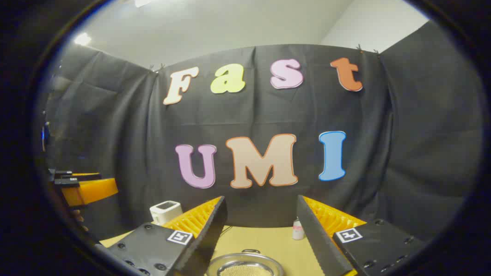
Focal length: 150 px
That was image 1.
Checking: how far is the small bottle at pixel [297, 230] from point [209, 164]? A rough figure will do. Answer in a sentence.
The distance is about 0.62 metres.

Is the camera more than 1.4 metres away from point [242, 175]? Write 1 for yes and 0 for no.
0

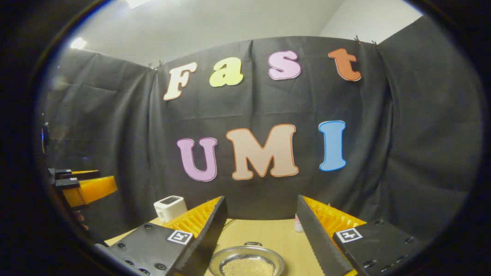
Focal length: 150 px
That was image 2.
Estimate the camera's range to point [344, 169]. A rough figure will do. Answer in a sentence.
I'd estimate 0.67 metres.

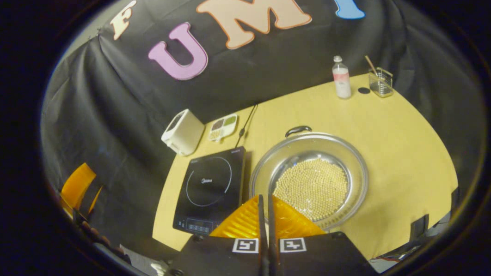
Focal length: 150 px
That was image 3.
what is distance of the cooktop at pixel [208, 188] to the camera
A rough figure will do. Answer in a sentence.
I'd estimate 0.42 metres.

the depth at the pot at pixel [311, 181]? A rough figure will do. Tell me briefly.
Somewhere near 0.34 metres.

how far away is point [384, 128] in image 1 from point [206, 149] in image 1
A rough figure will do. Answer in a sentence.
I'd say 1.09 metres.

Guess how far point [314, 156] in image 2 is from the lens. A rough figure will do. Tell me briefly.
0.71 metres, roughly.

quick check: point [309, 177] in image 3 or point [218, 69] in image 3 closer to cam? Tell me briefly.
point [309, 177] in image 3

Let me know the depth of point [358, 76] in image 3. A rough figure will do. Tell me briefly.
Around 0.51 metres.

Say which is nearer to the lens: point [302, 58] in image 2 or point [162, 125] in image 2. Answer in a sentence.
Point [302, 58] in image 2 is closest.

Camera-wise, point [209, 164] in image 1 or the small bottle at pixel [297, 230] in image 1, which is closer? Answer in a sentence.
The small bottle at pixel [297, 230] in image 1 is closest.

